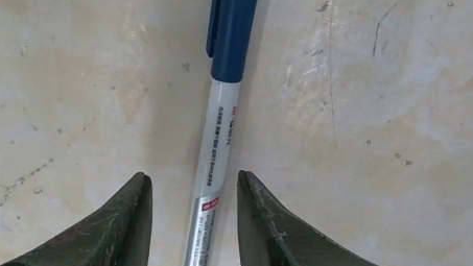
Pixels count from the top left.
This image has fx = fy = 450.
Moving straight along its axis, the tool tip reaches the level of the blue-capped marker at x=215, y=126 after 0.8 inches.
